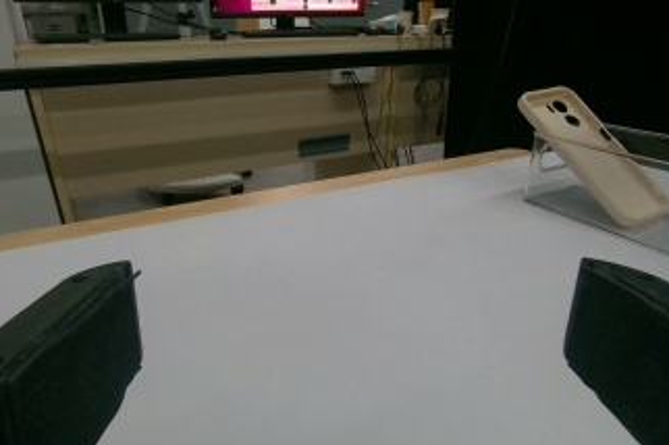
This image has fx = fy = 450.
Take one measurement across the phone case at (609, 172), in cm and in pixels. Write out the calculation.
Physical size: about 17.2 cm
Endpoints: (536, 92), (650, 218)
Size in pixels = sqrt((650 - 536)^2 + (218 - 92)^2) = 170 px
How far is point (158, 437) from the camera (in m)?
0.213
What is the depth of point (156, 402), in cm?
23.4
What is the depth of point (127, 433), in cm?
21.6
